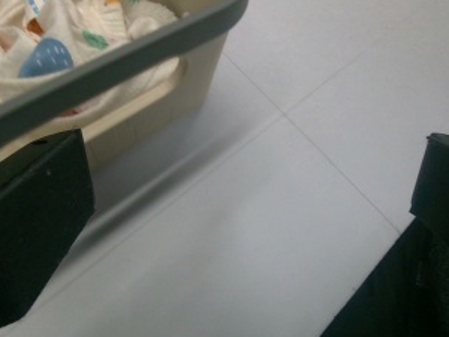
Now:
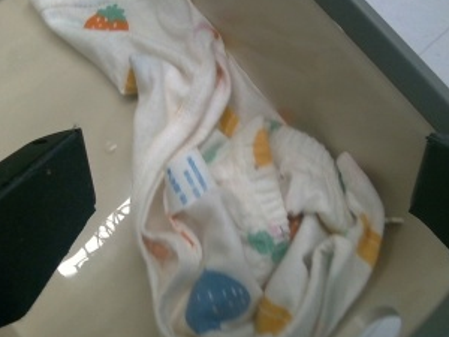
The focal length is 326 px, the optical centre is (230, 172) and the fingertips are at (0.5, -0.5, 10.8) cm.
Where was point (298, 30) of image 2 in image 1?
out of view
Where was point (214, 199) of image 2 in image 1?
out of view
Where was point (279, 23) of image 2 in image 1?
out of view
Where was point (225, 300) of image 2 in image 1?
[48, 56]
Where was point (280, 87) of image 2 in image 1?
out of view
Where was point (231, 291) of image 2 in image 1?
[54, 49]
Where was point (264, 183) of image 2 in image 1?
[110, 15]
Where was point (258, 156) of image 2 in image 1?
out of view
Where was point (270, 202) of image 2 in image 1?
[113, 27]
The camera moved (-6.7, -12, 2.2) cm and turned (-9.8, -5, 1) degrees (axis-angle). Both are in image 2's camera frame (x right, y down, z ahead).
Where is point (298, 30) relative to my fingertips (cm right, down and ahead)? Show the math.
Match in image 1: out of view, so can't triangulate
Depth ≈ 13.6 cm
Right of the camera = (x - centre x) · depth / focal length = (298 - 230) · 13.6 / 326 = 2.8 cm
Down from the camera = (y - centre y) · depth / focal length = (30 - 172) · 13.6 / 326 = -5.9 cm
From the fingertips = (right, down, depth) - fingertips = (2.8, -5.9, 13.6) - (0.5, -0.5, 10.8) = (2.3, -5.4, 2.8) cm
Between the fingers? no
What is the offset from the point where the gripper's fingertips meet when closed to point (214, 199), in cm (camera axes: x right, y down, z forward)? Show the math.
Match in image 1: out of view, so can't triangulate
Depth ≈ 12.8 cm
Right of the camera = (x - centre x) · depth / focal length = (214 - 230) · 12.8 / 326 = -0.6 cm
Down from the camera = (y - centre y) · depth / focal length = (199 - 172) · 12.8 / 326 = 1.1 cm
From the fingertips = (right, down, depth) - fingertips = (-0.6, 1.1, 12.8) - (0.5, -0.5, 10.8) = (-1.1, 1.6, 2.0) cm
Between the fingers? no
